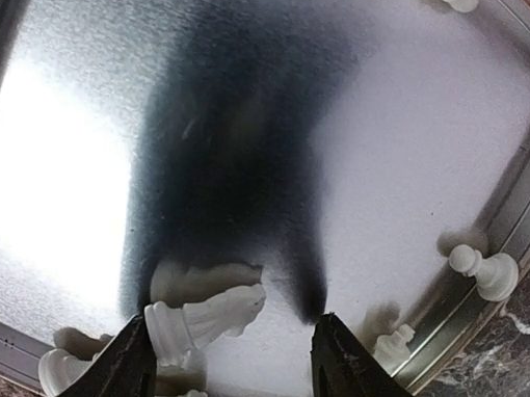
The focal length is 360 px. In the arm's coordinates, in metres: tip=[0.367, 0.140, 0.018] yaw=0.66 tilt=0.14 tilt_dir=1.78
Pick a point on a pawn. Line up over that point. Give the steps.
Pawn: pixel (497, 271)
Where the gripper would land: (233, 333)
Gap right in the picture ≈ 0.080 m
Gap up in the picture ≈ 0.017 m
Picture right, in the arm's axes = (cos(yaw), sin(yaw)) = (cos(0.66), sin(0.66)) = (0.790, 0.613)
Picture up, in the arm's axes = (-sin(yaw), cos(yaw)) = (-0.613, 0.790)
Move = gap right * picture right + gap up * picture up = 0.080 * (0.790, 0.613) + 0.017 * (-0.613, 0.790) = (0.053, 0.062) m
Goal = tip + move = (0.367, 0.140) + (0.053, 0.062) = (0.420, 0.202) m
Length of the move = sqrt(0.053^2 + 0.062^2) = 0.082 m
Already lined up (within 0.02 m)? 0.082 >= 0.02, so no
